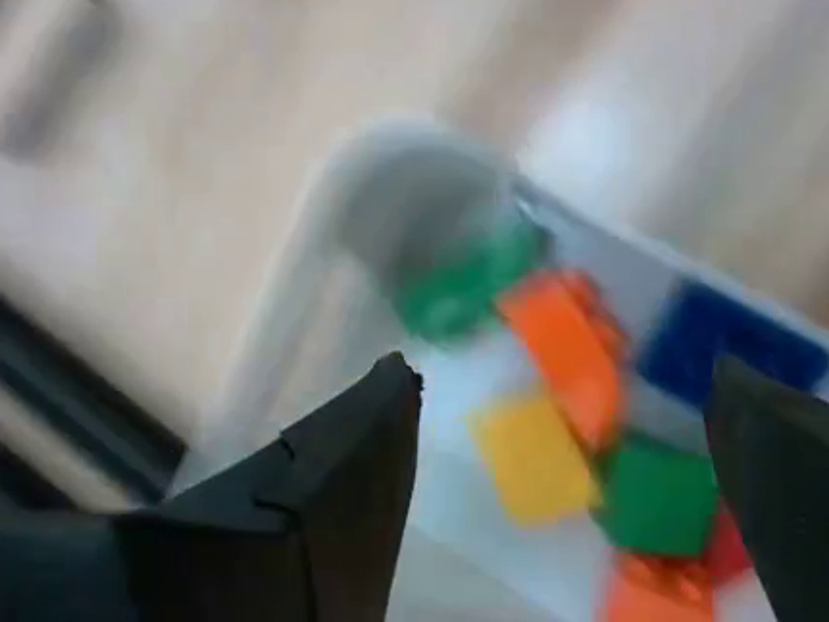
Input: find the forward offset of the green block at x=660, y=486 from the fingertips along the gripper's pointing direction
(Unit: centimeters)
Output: About 5.3 centimeters.
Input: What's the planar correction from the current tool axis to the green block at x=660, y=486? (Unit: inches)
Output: Right: 1.4 inches; down: 2.5 inches.
